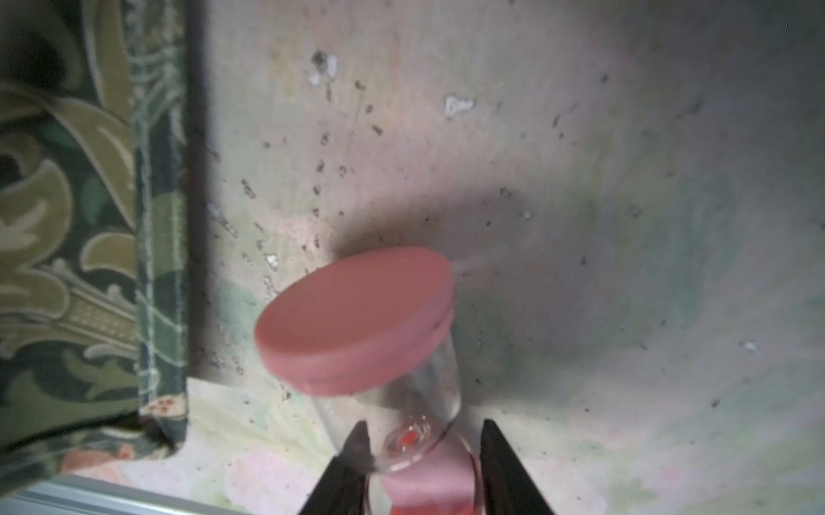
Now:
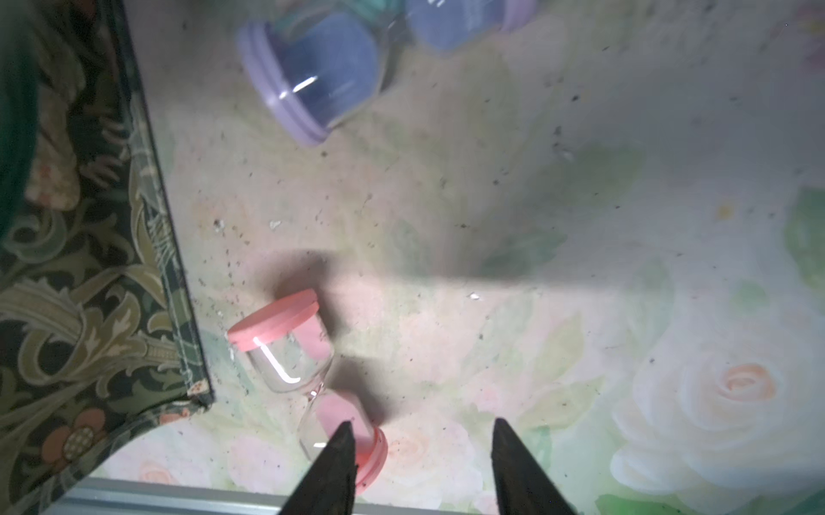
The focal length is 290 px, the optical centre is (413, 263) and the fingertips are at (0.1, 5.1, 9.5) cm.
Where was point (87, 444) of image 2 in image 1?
out of view
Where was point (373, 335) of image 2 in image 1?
[546, 363]
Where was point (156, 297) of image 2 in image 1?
[116, 194]
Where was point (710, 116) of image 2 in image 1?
out of view
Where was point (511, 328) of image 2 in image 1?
[768, 403]
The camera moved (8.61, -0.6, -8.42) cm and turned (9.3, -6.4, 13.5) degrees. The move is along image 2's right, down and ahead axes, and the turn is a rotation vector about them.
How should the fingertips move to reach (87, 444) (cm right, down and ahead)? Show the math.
Same point in image 1: out of view, so can't triangulate
Depth ≈ 13.9 cm
Right of the camera ≈ -15.7 cm
Down from the camera ≈ 8.1 cm
From the fingertips = (right, down, depth) - fingertips = (-15.7, 8.1, 13.9) - (0.1, 5.1, 9.5) = (-15.8, 3.0, 4.4) cm
Between the fingers? no
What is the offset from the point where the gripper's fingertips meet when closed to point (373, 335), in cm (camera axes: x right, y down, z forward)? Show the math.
Same point in image 1: (546, 363)
Lens distortion: small
Corrected for the turn = (546, 363) rotated by (-9.3, 6.4, -13.5) degrees = (627, 384)
Shift in x = 627 - 373 = 254 px
Pixels from centre = 627 - 413 = 214 px
Depth = (focal length · move right - pixels from centre · move ahead) / shift = (290 · 8.61 - 214 · (-8.42)) / 254 = (2496.9 - (-1801.88)) / 254 = 4298.78 / 254 = 16.9 cm
Right of the camera ≈ -2.4 cm
Down from the camera ≈ 3.9 cm
From the fingertips = (right, down, depth) - fingertips = (-2.4, 3.9, 16.9) - (0.1, 5.1, 9.5) = (-2.5, -1.2, 7.4) cm
Between the fingers? no
